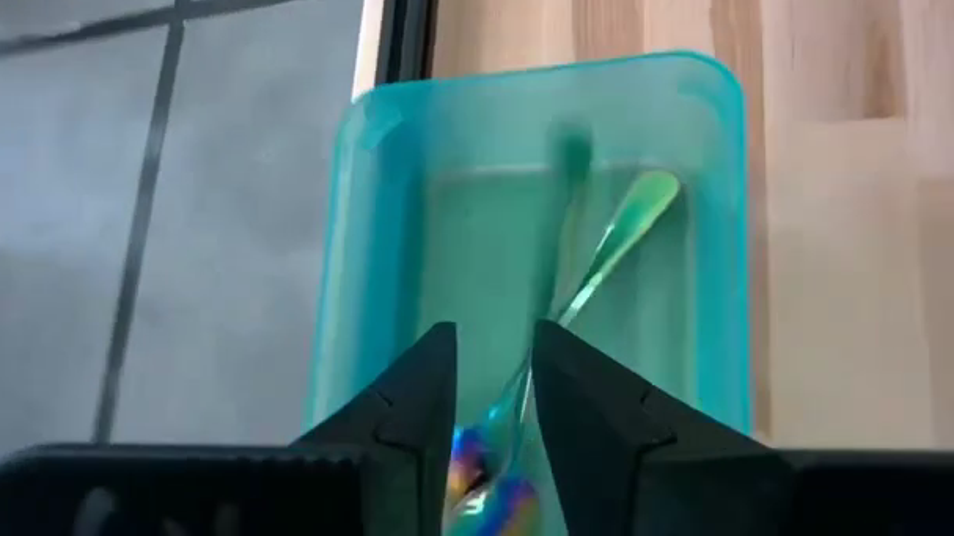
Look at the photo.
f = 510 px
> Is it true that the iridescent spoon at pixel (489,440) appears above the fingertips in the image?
No.
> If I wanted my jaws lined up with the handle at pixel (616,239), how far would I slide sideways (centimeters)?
I'd say 5.1 cm to the right.
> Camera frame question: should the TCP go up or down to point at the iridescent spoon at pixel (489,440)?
It has to go down to point at the iridescent spoon at pixel (489,440).
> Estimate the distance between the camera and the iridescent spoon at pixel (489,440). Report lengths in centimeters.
Approximately 19.5 cm.
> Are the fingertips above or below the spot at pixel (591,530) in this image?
In the image, the fingertips are above the spot at pixel (591,530).
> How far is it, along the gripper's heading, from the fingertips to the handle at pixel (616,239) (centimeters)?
Roughly 8.7 cm ahead of the tips.
